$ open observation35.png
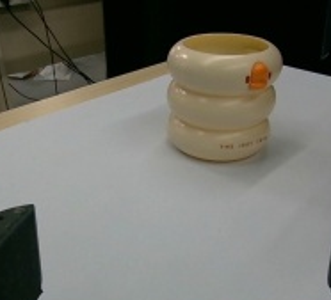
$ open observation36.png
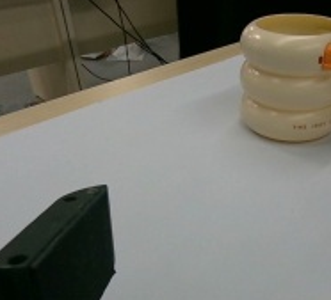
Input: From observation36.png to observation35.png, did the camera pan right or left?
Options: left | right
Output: right
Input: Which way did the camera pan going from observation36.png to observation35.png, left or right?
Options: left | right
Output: right
